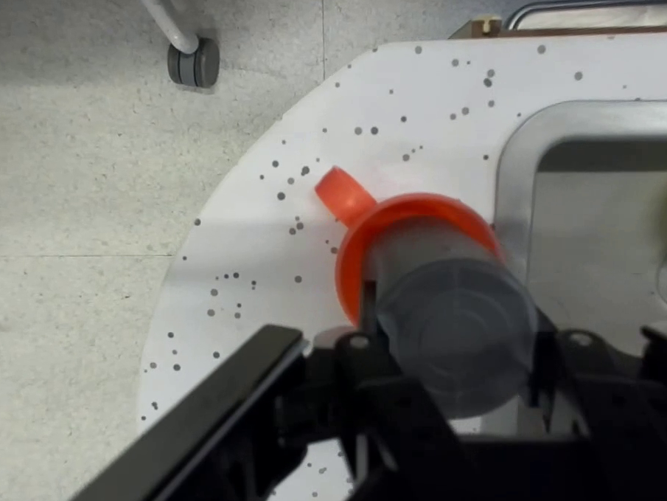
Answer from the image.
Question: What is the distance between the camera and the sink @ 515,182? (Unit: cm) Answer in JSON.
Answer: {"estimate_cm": 20.8}

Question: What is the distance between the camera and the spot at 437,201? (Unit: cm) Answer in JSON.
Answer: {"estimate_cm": 18.8}

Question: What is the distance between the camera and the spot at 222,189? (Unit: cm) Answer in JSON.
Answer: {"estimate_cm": 22.5}

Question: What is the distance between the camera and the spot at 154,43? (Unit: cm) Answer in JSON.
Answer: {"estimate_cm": 75.9}

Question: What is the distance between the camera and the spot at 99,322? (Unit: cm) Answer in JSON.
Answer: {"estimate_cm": 86.9}

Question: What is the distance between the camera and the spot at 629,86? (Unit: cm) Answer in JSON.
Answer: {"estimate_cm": 20.2}

